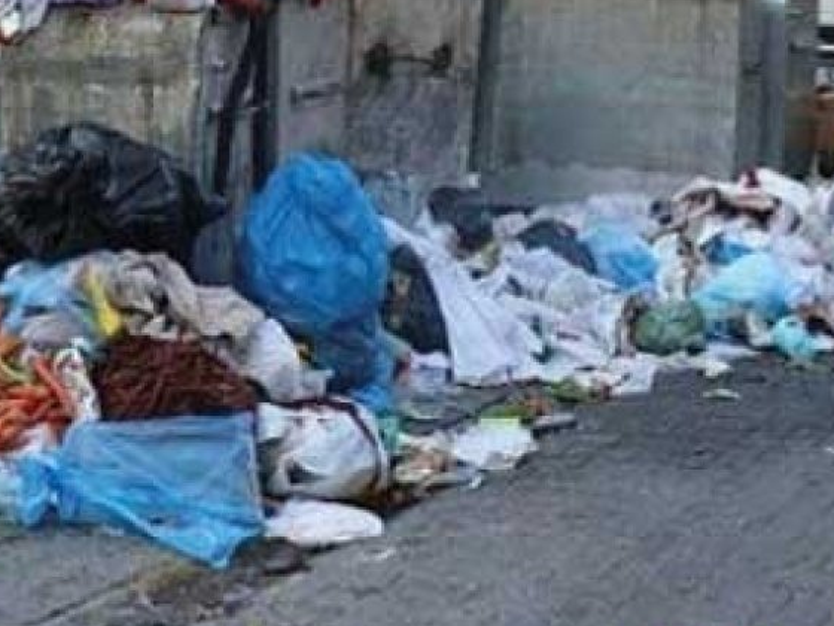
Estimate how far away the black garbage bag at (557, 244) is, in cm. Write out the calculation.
Edge pixels: (516, 235), (597, 268)
True size ≈ 37.6 cm
Size in the image = √((597 − 516)² + (268 − 235)²) = 87 px
Focal length ≈ 2260 px
Depth = focal length × true size / size in the image = 2260 × 37.6 / 87 = 976.7 cm
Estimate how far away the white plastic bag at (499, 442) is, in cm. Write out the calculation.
Edge pixels: (448, 449), (535, 439)
True size ≈ 28.1 cm
Size in the image = √((535 − 448)² + (449 − 439)²) = 88 px
Depth = focal length × true size / size in the image = 2260 × 28.1 / 88 = 721.7 cm
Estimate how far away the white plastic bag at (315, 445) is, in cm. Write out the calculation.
Edge pixels: (258, 454), (389, 454)
True size ≈ 38.3 cm
Size in the image = 389 − 258 = 131 px
Depth = focal length × true size / size in the image = 2260 × 38.3 / 131 = 660.7 cm
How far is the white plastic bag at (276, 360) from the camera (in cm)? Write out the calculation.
Edge pixels: (256, 324), (318, 397)
True size ≈ 29.9 cm
Size in the image = √((318 − 256)² + (397 − 324)²) = 96 px
Depth = focal length × true size / size in the image = 2260 × 29.9 / 96 = 703.9 cm
